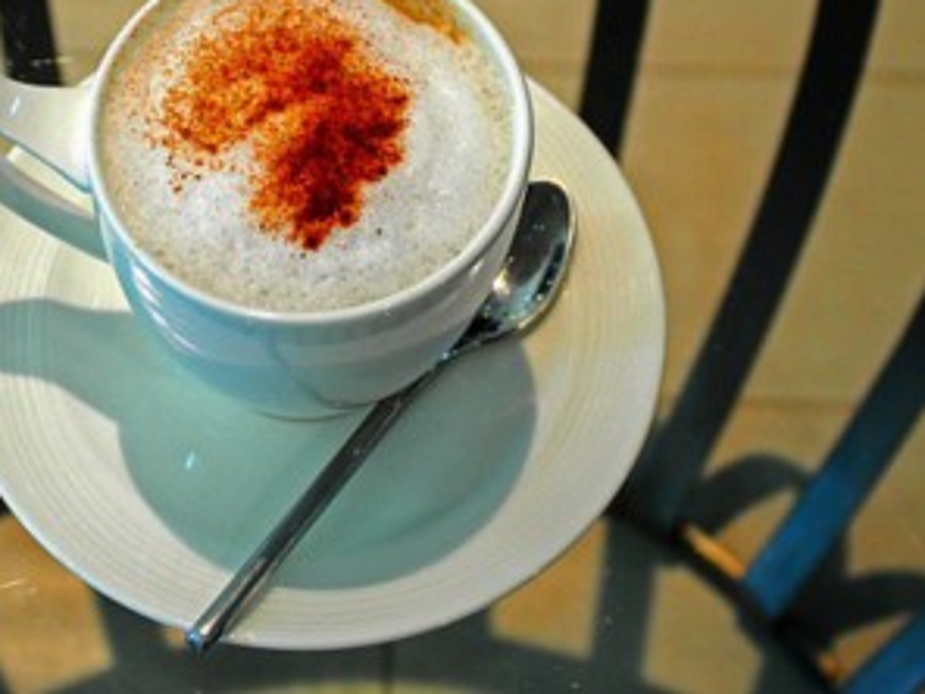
From this vantage point, how far off is the metal spoon?
a. 0.559 meters b. 2.157 meters c. 1.098 meters d. 0.285 meters
Answer:
a
Distance of the white coffee cup from the lens?
a. 2.365 meters b. 1.096 meters c. 0.508 meters
Answer:
c
Which one is less deep in the scene, the white saucer or the black metal slat located at <792, 164>?
a. the black metal slat b. the white saucer
Answer:
b
How far is the black metal slat located at <792, 164> to the spot at <864, 304>?
a. 0.045 meters b. 0.021 meters
Answer:
a
